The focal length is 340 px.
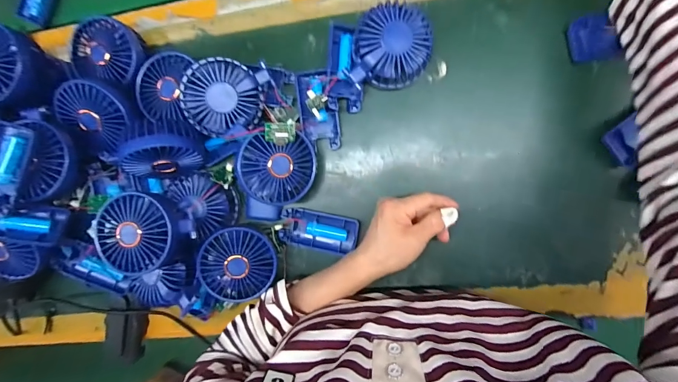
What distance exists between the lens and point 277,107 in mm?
414

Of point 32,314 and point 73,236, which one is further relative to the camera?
point 32,314

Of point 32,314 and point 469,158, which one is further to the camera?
point 32,314

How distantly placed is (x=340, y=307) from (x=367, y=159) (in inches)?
6.72

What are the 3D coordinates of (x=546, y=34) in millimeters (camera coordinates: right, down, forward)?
(226, -171, 370)

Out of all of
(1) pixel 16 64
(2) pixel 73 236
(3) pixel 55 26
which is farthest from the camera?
(3) pixel 55 26

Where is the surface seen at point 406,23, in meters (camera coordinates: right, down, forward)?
(0.068, -0.169, 0.343)

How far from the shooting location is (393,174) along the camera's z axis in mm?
406

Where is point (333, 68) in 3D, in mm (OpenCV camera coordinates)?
(-6, -138, 385)

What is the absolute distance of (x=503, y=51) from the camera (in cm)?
37.7

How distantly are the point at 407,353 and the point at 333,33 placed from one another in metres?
0.33

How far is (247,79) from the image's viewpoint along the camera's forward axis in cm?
36.5

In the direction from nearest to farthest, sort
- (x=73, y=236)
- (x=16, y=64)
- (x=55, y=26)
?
(x=16, y=64) → (x=73, y=236) → (x=55, y=26)

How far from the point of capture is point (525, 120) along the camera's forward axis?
14.90 inches

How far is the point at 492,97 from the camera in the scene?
0.38 meters

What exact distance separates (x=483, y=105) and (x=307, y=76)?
0.20m

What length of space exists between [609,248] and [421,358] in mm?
264

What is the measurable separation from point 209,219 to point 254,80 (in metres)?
0.17

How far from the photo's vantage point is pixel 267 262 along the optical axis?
1.307 feet

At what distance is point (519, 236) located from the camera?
38.9 cm

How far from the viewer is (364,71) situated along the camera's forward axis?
0.37m

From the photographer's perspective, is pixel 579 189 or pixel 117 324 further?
pixel 117 324

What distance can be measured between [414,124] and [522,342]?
0.794 ft
